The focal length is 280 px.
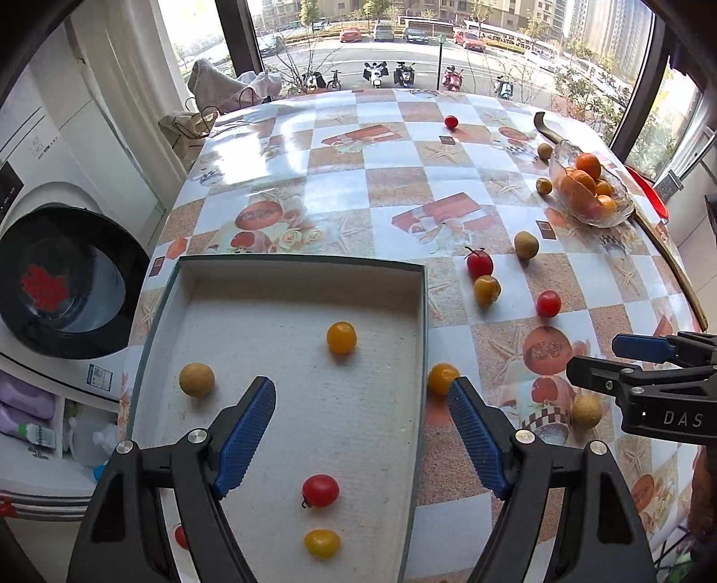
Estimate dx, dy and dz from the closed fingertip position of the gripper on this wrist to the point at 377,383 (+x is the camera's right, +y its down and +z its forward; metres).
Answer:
(0.011, 0.017, 0.052)

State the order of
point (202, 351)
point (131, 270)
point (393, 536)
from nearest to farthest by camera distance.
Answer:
1. point (393, 536)
2. point (202, 351)
3. point (131, 270)

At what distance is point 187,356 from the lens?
0.198 m

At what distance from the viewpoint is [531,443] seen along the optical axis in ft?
0.210

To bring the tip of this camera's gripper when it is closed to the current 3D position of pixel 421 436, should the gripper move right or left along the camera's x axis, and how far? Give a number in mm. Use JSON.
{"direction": "right", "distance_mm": 33}

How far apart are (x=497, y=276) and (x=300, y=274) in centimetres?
16.4

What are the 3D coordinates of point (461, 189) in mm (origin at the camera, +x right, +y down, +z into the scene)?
(107, -125, 263)

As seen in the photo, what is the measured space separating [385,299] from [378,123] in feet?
0.922

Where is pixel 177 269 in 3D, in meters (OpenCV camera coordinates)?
(-0.161, -0.033, 0.202)

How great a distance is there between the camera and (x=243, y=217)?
264mm

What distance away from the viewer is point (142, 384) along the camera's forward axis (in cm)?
16.1

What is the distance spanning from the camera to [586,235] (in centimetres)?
23.2

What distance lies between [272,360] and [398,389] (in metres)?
0.092

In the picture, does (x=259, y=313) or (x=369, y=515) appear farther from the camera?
(x=259, y=313)

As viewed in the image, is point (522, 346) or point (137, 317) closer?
point (522, 346)

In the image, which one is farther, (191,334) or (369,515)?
(191,334)

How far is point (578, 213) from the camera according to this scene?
22.8 centimetres

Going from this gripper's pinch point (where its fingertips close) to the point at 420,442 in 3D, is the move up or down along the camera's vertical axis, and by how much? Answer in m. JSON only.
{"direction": "down", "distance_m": 0.039}

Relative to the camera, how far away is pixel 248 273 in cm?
21.3

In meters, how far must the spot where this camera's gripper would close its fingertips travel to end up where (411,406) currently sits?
0.063

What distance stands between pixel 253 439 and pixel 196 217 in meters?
0.288

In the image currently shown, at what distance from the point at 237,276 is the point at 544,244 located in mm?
291

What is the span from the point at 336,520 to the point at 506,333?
18.3 centimetres

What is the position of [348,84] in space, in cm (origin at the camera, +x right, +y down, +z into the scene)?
(-14.4, -258.7, 245.1)

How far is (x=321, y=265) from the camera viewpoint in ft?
0.650

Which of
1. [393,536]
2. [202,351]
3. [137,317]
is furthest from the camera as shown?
[137,317]

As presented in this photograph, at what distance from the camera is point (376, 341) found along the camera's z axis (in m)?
0.195
